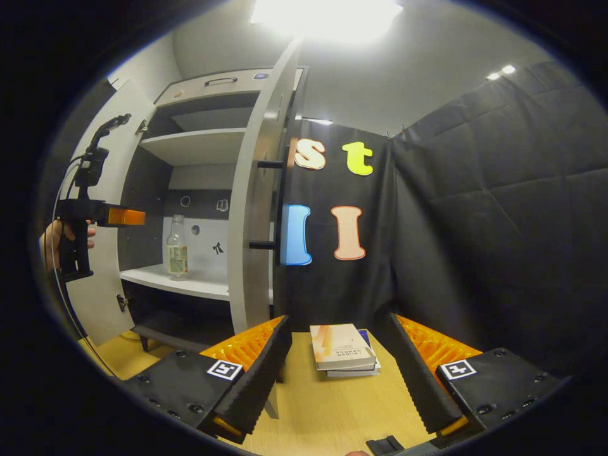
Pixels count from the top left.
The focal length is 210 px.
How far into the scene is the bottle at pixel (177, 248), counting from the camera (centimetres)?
It's 49.5 cm away.

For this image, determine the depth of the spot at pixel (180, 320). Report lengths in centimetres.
57.1 cm, roughly.

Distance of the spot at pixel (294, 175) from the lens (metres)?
It's 1.003 m away.

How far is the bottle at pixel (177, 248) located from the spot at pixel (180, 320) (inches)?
Roughly 13.4 in.

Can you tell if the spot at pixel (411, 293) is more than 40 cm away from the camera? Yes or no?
yes

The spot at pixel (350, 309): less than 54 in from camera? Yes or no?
yes

